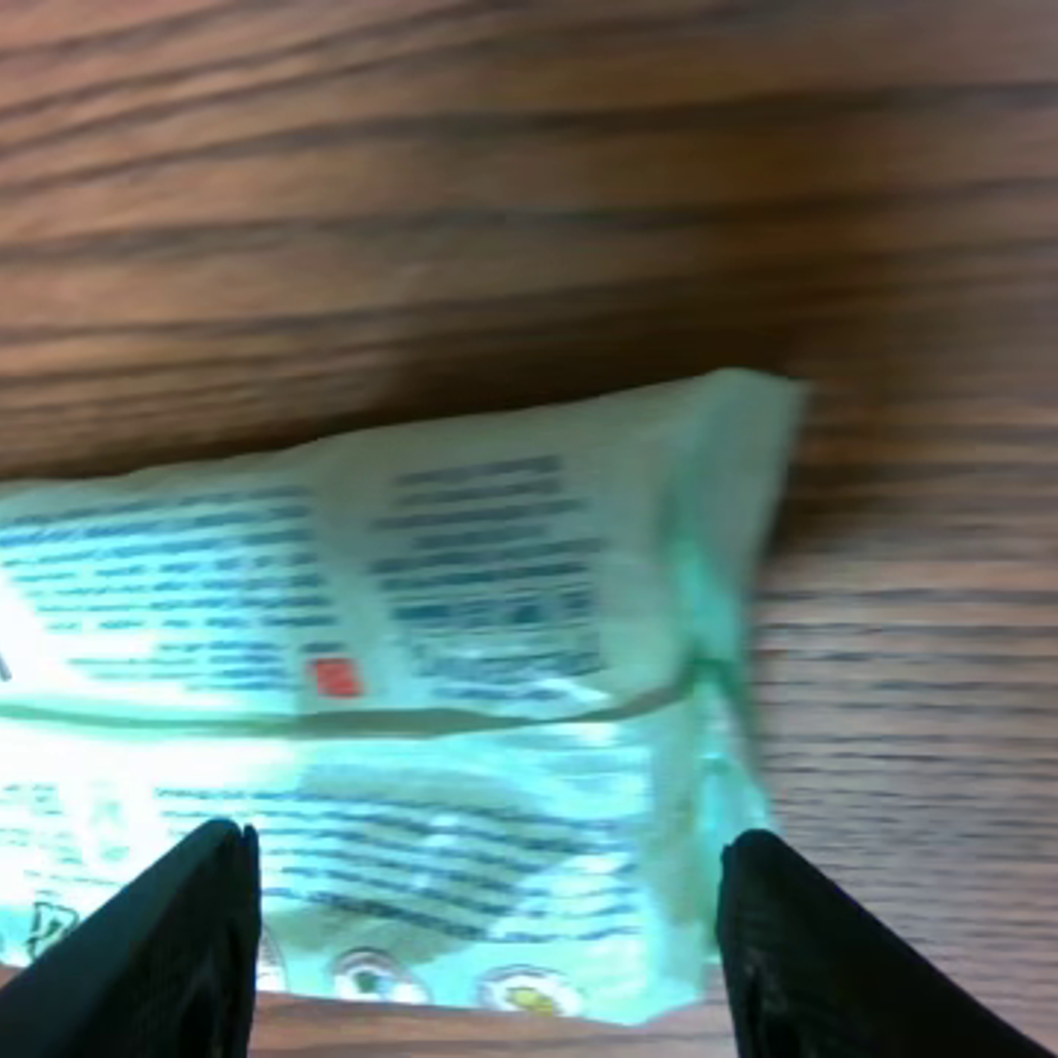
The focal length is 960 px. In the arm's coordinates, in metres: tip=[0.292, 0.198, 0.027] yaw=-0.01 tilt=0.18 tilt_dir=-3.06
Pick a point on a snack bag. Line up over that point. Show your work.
Snack bag: at (371, 642)
Going straight down, the gripper lands at: (525, 756)
Error right in the image ≈ -0.019 m
Error up in the image ≈ 0.012 m
Image right, in the arm's axes = (cos(yaw), sin(yaw)) = (cos(-0.01), sin(-0.01)) = (1.000, -0.010)
Image up, in the arm's axes = (-sin(yaw), cos(yaw)) = (0.010, 1.000)
Move = error right × image right + error up × image up = -0.019 × (1.000, -0.010) + 0.012 × (0.010, 1.000) = (-0.019, 0.012) m
Target = tip + move = (0.292, 0.198) + (-0.019, 0.012) = (0.273, 0.210) m
Length of the move = √((-0.019)² + 0.012²) = 0.022 m
Lined up before moving (within 0.02 m)? 0.022 ≥ 0.02, so no
